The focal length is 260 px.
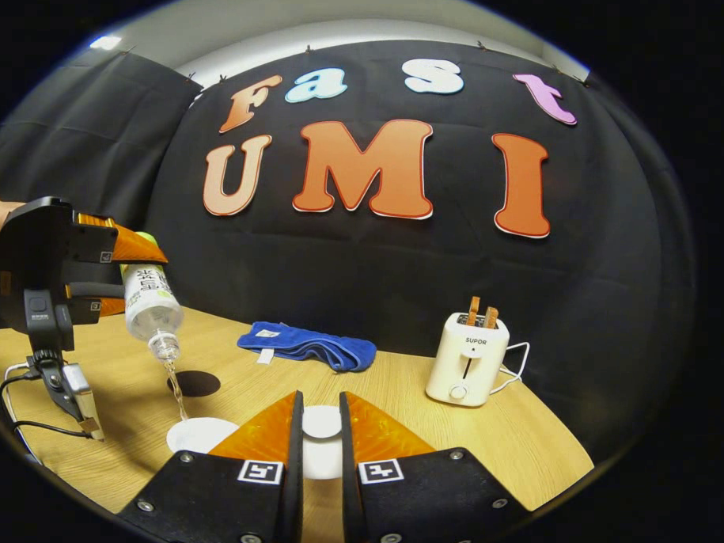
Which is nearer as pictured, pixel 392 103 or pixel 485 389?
pixel 485 389

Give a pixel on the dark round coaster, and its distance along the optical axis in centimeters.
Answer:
[198,382], 33.1 centimeters

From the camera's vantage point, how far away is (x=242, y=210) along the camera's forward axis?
659mm

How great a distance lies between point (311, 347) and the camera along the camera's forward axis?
1.735 feet

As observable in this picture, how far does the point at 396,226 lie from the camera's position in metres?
0.565

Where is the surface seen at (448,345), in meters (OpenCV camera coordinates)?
(0.142, 0.130, 0.374)

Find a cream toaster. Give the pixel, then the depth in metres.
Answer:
(468, 358), 0.346 metres

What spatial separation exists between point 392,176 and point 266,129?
0.458 metres

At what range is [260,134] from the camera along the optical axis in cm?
65.1

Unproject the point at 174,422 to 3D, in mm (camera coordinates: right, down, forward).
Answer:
(-240, 232, 210)

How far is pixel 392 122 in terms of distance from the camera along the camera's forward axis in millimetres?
547

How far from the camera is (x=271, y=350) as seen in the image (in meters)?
0.531

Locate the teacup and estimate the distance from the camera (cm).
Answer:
(322,457), 8.0 cm

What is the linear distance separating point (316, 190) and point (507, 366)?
691 mm

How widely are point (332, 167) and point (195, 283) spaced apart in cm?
61.3

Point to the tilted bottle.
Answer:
(151, 303)

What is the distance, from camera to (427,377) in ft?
1.596

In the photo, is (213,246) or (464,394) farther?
(213,246)

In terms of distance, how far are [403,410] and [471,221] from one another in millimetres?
442

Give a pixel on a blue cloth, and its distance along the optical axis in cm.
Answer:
(308,345), 52.8 cm

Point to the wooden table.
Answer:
(521, 442)

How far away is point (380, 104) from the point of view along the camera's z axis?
1.834 ft
